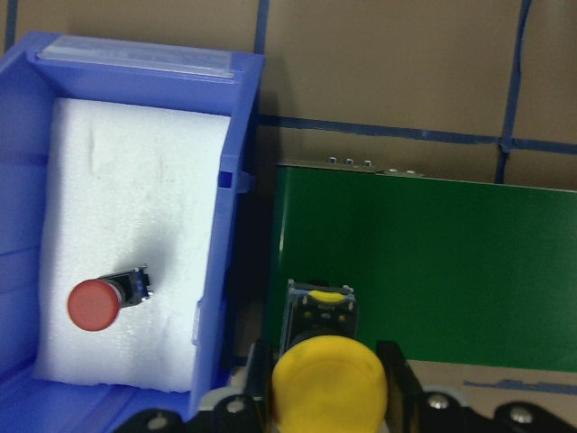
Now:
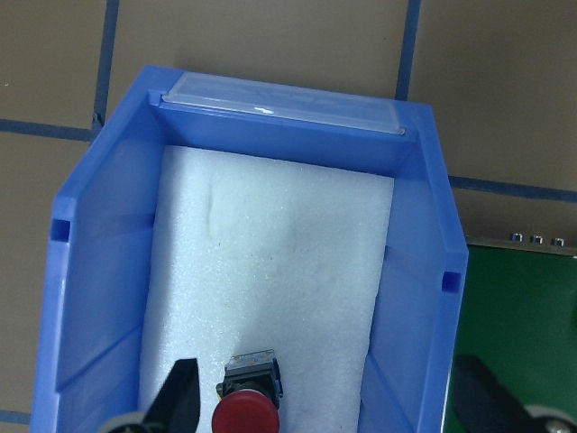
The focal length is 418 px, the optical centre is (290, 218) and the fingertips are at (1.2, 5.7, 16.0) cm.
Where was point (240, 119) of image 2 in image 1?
[103, 71]
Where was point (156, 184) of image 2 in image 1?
[47, 131]
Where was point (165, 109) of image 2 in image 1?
[42, 65]
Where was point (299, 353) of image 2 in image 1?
[169, 266]
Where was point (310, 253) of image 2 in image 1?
[174, 182]
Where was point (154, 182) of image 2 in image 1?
[45, 129]
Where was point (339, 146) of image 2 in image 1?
[188, 91]
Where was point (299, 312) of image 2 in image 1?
[167, 232]
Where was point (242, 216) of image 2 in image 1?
[118, 154]
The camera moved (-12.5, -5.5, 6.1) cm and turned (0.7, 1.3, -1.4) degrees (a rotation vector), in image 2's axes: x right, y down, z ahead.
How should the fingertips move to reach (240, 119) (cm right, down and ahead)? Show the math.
In image 1: (103, 71)
Lens distortion: small
Without the rotation = (103, 71) rotated by (-0.7, -1.3, 1.4) degrees = (96, 71)
Disparity in x = 96 − 240 = -144 px
Pixels from centre = 96 − 290 = -194 px
Depth = (focal length × move right − pixels from centre × move ahead) ÷ disparity = (418 × (-12.5) − (-194) × 6.1) ÷ (-144) = (-5225 − (-1183.4)) ÷ (-144) = -4041.6 ÷ (-144) = 28.1 cm
Right of the camera = (x − centre x) × depth ÷ focal length = (240 − 290) × 28.1 ÷ 418 = -3.4 cm
Down from the camera = (y − centre y) × depth ÷ focal length = (119 − 218) × 28.1 ÷ 418 = -6.7 cm
Offset = (right, down, depth) − fingertips = (-3.4, -6.7, 28.1) − (1.2, 5.7, 16.0) = (-4.6, -12.4, 12.1) cm
Between the fingers? no
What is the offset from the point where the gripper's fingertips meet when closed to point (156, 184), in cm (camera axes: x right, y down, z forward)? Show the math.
In image 1: (47, 131)
Lens distortion: small
Without the rotation = (47, 131) rotated by (-0.7, -1.3, 1.4) degrees = (37, 129)
Disparity in x = 37 − 156 = -119 px
Pixels from centre = 37 − 290 = -253 px
Depth = (focal length × move right − pixels from centre × move ahead) ÷ disparity = (418 × (-12.5) − (-253) × 6.1) ÷ (-119) = (-5225 − (-1543.3)) ÷ (-119) = -3681.7 ÷ (-119) = 30.9 cm
Right of the camera = (x − centre x) × depth ÷ focal length = (156 − 290) × 30.9 ÷ 418 = -9.9 cm
Down from the camera = (y − centre y) × depth ÷ focal length = (184 − 218) × 30.9 ÷ 418 = -2.5 cm
Offset = (right, down, depth) − fingertips = (-9.9, -2.5, 30.9) − (1.2, 5.7, 16.0) = (-11.1, -8.2, 14.9) cm
Between the fingers? no
